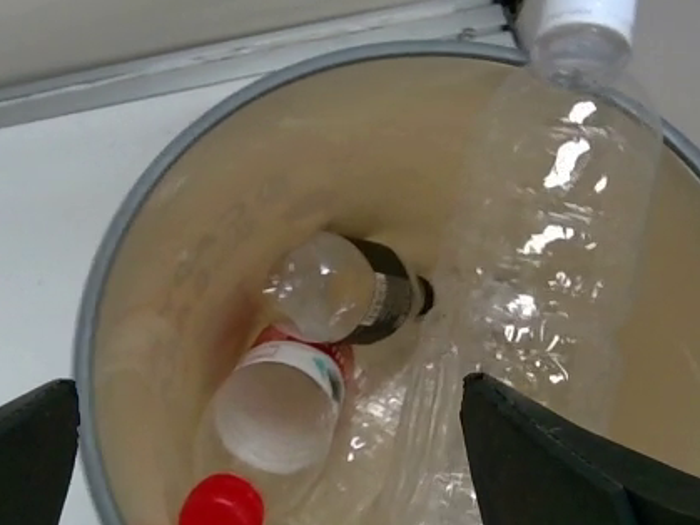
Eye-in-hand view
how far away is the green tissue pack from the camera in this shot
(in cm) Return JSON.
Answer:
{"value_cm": null}
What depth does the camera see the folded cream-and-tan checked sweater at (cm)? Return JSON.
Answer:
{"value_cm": null}
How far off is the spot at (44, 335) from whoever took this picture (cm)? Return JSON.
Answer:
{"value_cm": 47.0}
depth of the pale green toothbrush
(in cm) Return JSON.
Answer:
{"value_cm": null}
